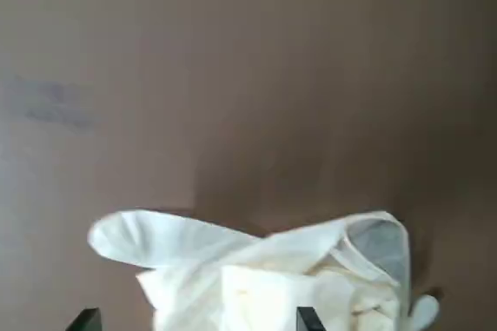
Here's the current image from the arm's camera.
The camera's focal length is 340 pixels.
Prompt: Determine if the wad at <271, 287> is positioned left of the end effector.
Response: No.

